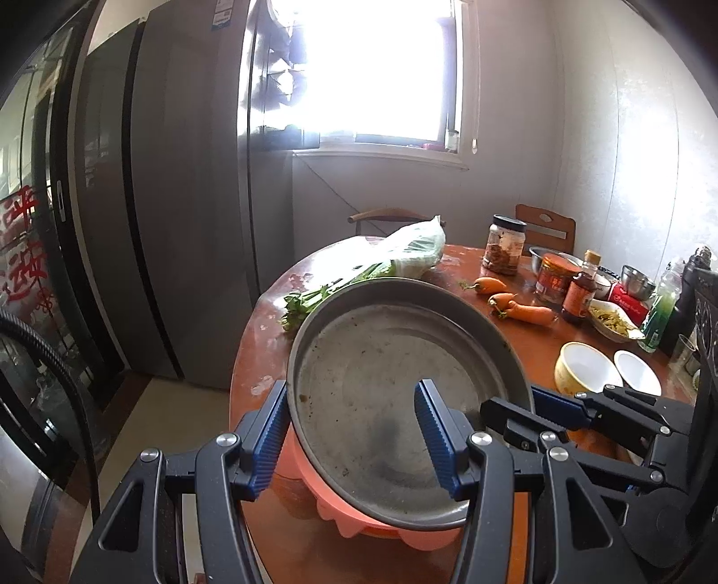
(1) Please tell me the depth of the point at x=161, y=148 as seen from the camera. (Unit: centimetres) Tell me briefly.
Solution: It's 60.2 cm away.
(2) Distance to the point at x=295, y=241 exceeds distance to the point at x=396, y=497 by how much in centimetres? Tell me briefly.
Solution: It's 133.0 cm deeper.
(3) I need to know which of the big metal plate at x=395, y=404 and the point at x=511, y=115 is farther from the camera. Tell me briefly.
Solution: the point at x=511, y=115
(4) What's the camera's distance to the point at x=229, y=241 in centimetres? Tell me briefly.
Solution: 78.1 cm from the camera.
(5) I'd like the distance from the camera to the point at x=182, y=375. (Unit: centimetres) Tell me briefly.
Solution: About 116.6 cm.
(6) What's the distance from my viewpoint to the point at x=434, y=370 in centimetres? Tell me briefly.
Solution: Roughly 15.9 cm from the viewpoint.
